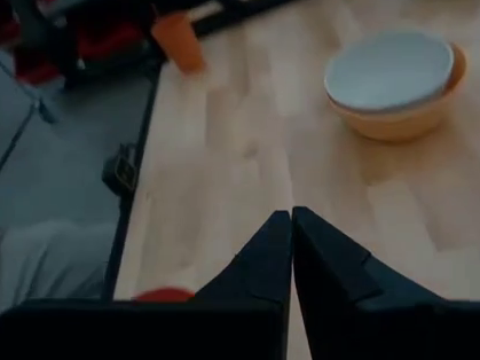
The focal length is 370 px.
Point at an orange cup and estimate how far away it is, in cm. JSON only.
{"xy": [172, 30], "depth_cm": 71.6}
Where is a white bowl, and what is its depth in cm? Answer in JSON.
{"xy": [388, 73], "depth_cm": 47.6}
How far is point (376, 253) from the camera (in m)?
0.382
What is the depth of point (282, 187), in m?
0.487
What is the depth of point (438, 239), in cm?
36.8
